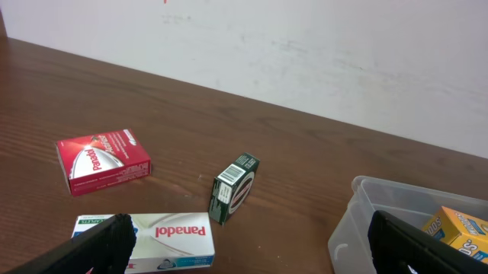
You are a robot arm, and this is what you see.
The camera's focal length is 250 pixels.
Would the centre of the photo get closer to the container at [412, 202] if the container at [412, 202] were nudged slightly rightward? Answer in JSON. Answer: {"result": "no"}
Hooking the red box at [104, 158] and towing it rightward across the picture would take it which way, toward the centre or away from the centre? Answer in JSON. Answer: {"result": "toward the centre"}
